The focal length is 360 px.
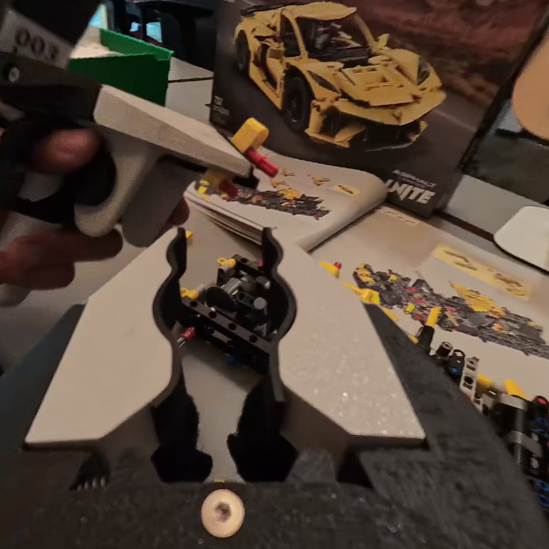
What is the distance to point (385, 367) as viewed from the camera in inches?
3.16

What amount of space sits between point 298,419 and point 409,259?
32.7cm

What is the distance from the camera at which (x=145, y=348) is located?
0.255 feet

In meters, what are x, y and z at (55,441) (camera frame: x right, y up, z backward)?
(-0.039, -0.029, -0.058)

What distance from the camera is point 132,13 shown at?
9.100ft

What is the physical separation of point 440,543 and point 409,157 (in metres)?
0.437

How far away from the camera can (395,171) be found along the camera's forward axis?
44.5cm

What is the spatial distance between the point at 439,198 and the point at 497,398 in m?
0.263

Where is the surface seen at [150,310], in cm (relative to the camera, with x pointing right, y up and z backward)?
(-3.2, -0.9, -8.8)

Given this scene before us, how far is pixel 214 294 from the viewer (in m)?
0.257

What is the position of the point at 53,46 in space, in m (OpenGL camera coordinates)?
(-0.128, 0.132, -0.187)

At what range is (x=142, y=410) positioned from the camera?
0.065m

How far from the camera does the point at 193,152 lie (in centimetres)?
13.1

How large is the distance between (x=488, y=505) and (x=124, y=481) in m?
0.056

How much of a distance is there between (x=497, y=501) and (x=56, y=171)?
0.167 metres

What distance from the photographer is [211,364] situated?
0.237m

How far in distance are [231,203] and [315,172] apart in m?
0.135

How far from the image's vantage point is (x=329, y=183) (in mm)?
436
